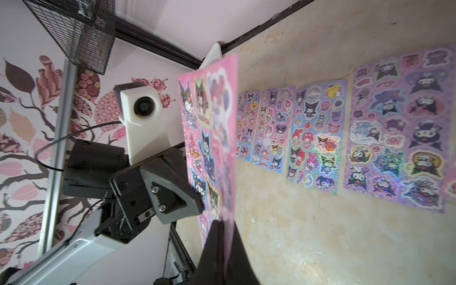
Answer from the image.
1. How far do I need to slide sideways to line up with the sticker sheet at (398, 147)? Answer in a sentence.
It's 21.1 cm right.
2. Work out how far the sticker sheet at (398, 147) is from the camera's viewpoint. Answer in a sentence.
The depth is 19.2 cm.
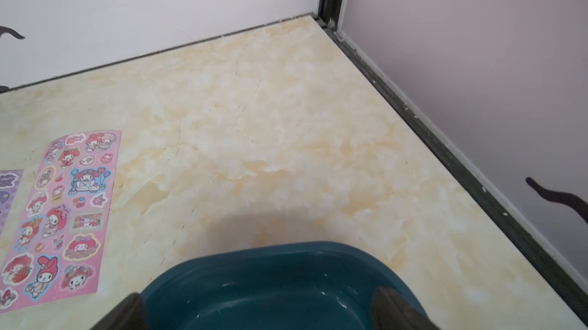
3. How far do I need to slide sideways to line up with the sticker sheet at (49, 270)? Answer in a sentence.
It's 18.2 cm left.
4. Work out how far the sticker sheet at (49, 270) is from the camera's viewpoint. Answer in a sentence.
The depth is 21.2 cm.
